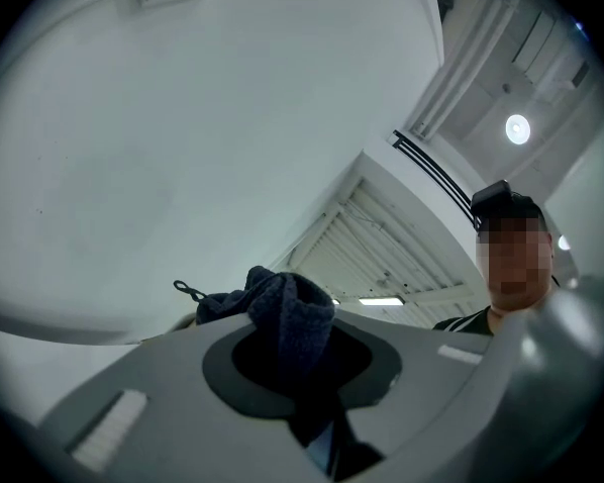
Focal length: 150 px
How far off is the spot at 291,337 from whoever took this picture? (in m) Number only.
0.073
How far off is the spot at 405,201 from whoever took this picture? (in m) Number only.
1.128
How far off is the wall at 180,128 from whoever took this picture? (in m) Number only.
0.167
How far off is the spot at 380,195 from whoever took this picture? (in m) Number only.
1.517
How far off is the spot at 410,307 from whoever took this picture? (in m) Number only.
2.383
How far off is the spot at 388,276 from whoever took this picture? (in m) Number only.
2.320
